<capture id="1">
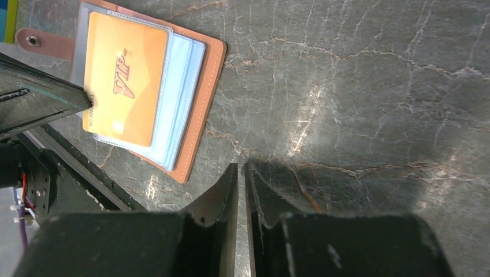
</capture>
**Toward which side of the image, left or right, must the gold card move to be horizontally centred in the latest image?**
Right.

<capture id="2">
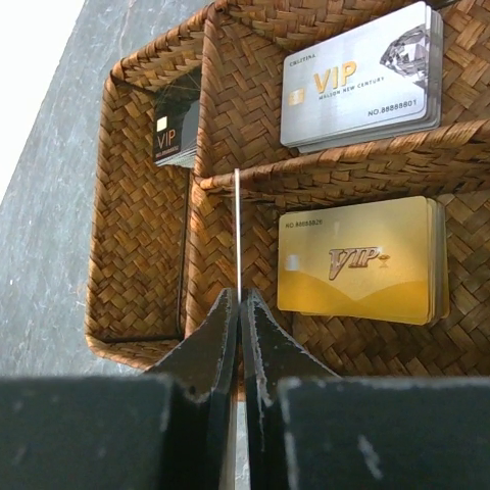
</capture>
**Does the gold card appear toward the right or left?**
Right.

